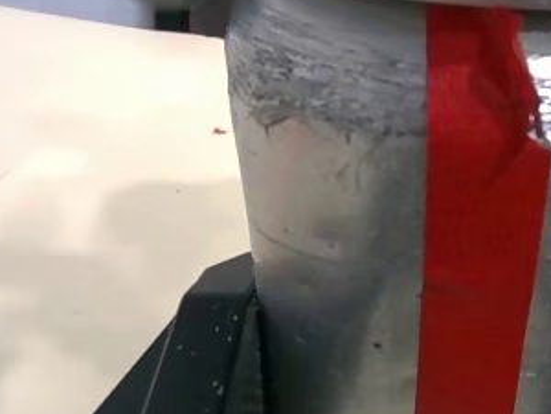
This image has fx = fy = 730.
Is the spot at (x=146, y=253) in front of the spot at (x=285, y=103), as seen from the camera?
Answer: No.
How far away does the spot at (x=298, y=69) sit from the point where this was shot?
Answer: It's 0.061 m away.
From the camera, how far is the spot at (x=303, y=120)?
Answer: 0.061 m, roughly.
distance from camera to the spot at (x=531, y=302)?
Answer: The camera is 0.060 m from the spot at (x=531, y=302).
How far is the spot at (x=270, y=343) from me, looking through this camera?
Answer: It's about 0.077 m away.
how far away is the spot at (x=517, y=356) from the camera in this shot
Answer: Depth: 0.063 m.
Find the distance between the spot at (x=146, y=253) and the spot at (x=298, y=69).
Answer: ~0.310 m
